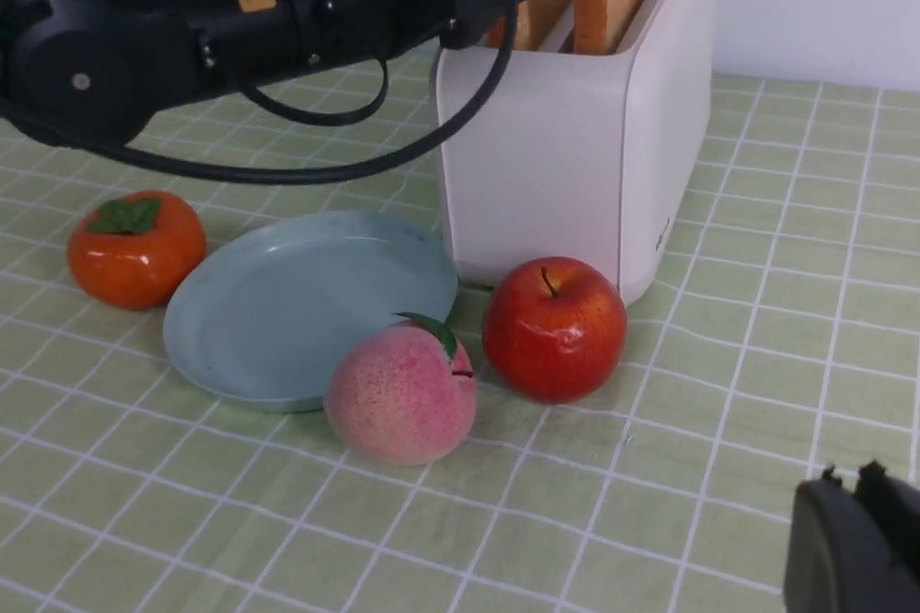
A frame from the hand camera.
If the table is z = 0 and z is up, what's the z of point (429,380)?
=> 6.4 centimetres
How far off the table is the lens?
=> 36.0 centimetres
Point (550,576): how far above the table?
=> 0.0 centimetres
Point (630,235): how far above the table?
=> 7.7 centimetres
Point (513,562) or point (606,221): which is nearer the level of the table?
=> point (513,562)
